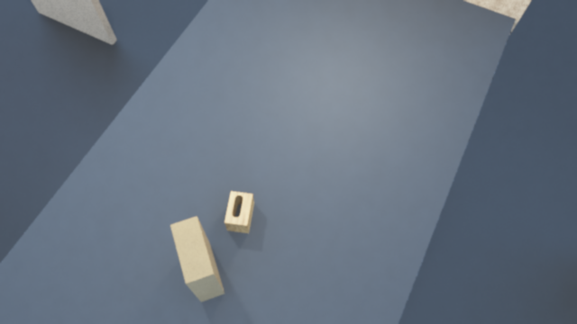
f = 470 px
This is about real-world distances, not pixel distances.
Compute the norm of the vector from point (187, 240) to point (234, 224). 17.7 cm.
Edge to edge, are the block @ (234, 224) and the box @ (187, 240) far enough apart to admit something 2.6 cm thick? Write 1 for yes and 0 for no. 1
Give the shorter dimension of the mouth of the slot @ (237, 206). 1.9 cm.
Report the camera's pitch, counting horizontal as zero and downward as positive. 63 degrees.
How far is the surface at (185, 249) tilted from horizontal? 0 degrees.
